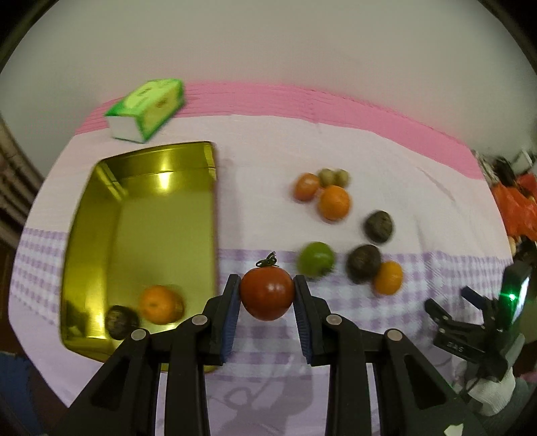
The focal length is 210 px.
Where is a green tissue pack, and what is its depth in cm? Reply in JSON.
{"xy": [148, 107], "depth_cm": 25.1}
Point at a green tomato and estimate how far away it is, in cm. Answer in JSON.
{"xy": [316, 259], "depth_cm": 19.0}
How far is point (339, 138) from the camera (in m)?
0.327
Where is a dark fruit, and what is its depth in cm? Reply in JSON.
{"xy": [121, 321], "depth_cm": 15.0}
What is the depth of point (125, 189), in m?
0.238
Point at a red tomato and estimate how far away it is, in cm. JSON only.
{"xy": [267, 293], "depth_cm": 10.3}
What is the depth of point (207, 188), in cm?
25.1
